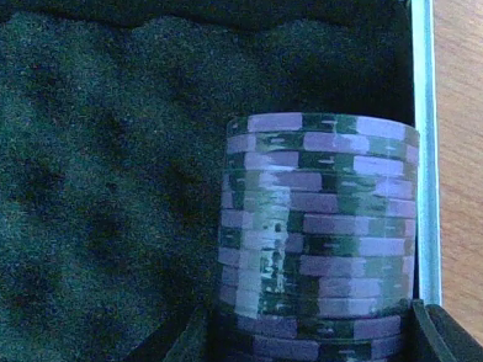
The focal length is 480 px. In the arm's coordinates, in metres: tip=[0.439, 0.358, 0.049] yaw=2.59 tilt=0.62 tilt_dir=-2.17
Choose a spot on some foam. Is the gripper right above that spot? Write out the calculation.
Foam: pixel (57, 237)
Spot straight below the gripper: (307, 331)
Offset right in the image ~ -0.058 m
Offset up in the image ~ 0.017 m
Image right, in the arm's axes = (cos(yaw), sin(yaw)) = (cos(2.59), sin(2.59)) = (-0.852, 0.524)
Image up, in the arm's axes = (-sin(yaw), cos(yaw)) = (-0.524, -0.852)
Move = offset right * image right + offset up * image up = -0.058 * (-0.852, 0.524) + 0.017 * (-0.524, -0.852) = (0.041, -0.045) m
New position = tip + move = (0.439, 0.358) + (0.041, -0.045) = (0.480, 0.313) m
Length of the move = sqrt(0.041**2 + (-0.045)**2) = 0.061 m
Lined up (within 0.02 m)? 0.061 >= 0.02, so no
